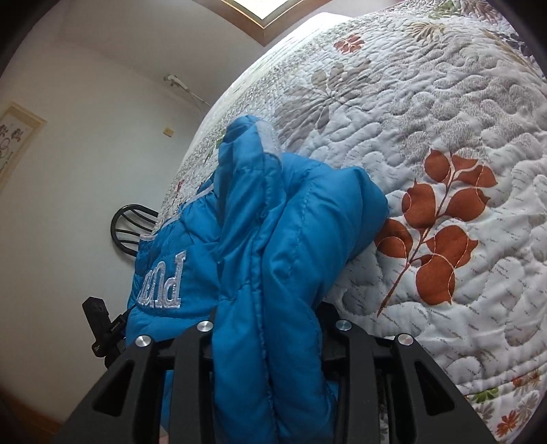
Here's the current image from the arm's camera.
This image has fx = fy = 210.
[INFO] range the jacket located at (274,239) to pixel (270,67) (centimeters): 67.1
[INFO] Distance (pixel (219,75), pixel (419,374)) (centimeters): 215.2
[INFO] estimated depth of the jacket located at (274,239) (centimeters): 8.3
[INFO] further back: pixel (255,299) or pixel (219,75): pixel (219,75)
[INFO] pixel (270,67) compared to pixel (419,374), nearer: pixel (419,374)
[INFO] pixel (349,201) depth (centimeters): 7.9
[INFO] pixel (294,371) depth (from camera) (centimeters): 6.2
